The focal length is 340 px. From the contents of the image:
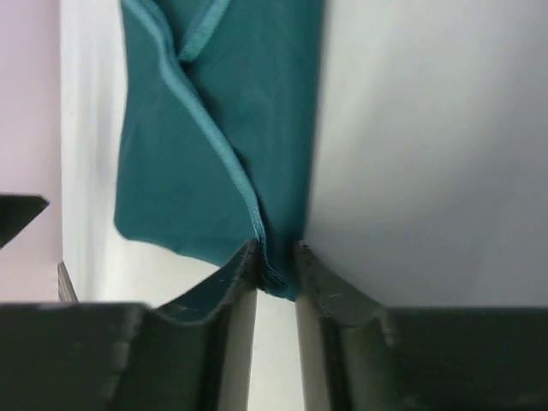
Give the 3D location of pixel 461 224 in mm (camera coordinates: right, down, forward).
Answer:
(59, 7, 107)

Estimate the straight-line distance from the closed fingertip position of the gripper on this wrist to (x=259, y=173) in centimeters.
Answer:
3.6

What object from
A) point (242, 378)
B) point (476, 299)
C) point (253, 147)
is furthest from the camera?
point (253, 147)

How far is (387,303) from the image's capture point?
129mm

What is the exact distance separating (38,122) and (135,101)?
0.502m

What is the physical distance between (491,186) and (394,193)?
0.104 feet

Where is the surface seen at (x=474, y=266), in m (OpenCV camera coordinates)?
(0.062, 0.020, 0.105)

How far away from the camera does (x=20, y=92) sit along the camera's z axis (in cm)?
60.1

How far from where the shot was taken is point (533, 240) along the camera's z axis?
93 mm

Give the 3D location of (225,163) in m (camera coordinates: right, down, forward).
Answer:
(-0.028, -0.021, 0.182)

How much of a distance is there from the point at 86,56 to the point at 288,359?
490 millimetres

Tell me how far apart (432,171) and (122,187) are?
0.247 m

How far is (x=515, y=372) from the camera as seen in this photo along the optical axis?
31 millimetres

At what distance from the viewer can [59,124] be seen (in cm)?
65.7

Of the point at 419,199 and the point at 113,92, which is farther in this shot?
the point at 113,92

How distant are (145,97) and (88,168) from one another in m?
0.306

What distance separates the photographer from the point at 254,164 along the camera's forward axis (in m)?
0.167

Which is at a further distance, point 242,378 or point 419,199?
point 419,199

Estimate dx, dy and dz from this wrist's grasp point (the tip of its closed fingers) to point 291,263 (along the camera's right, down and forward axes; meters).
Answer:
(0.008, 0.011, 0.008)

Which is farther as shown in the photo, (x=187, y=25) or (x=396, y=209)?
(x=187, y=25)

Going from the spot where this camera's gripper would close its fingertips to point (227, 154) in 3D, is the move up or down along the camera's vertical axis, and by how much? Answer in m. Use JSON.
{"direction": "up", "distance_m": 0.043}

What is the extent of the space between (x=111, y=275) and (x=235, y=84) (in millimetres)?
346

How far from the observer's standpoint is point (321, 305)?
78 millimetres

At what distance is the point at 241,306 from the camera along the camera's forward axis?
3.06 inches

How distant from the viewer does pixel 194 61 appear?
209 mm

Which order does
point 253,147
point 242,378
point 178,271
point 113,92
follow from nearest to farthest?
point 242,378, point 253,147, point 178,271, point 113,92

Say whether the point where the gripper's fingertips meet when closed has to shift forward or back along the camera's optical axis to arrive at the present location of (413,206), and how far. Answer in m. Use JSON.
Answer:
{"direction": "back", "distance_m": 0.031}
